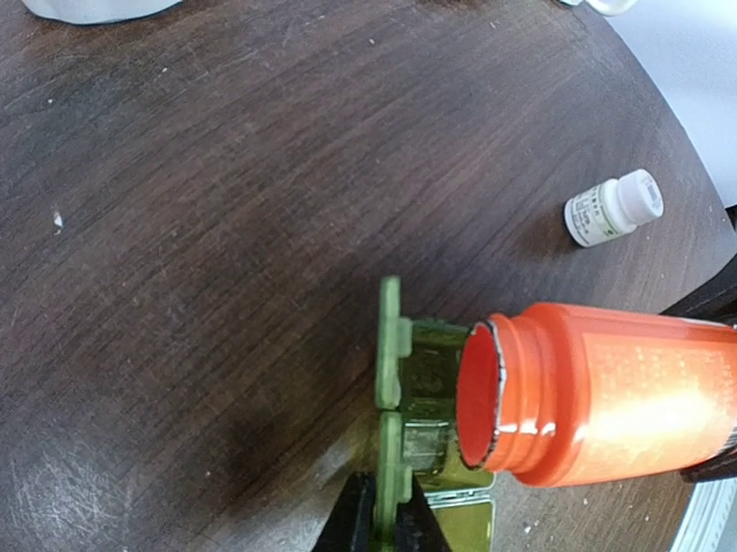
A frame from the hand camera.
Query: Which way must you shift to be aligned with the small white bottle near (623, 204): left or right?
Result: Going by the photo, right.
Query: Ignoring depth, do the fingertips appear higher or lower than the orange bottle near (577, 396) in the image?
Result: In the image, the fingertips appear lower than the orange bottle near (577, 396).
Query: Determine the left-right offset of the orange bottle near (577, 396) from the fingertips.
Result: Estimate: 44 millimeters right.
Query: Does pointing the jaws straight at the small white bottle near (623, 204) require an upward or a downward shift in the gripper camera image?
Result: Up from the camera's view.
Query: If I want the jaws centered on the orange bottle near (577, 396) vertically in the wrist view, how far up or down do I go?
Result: Should be 32 millimeters up.
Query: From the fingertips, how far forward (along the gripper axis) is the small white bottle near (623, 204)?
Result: 101 millimeters in the pointing direction.
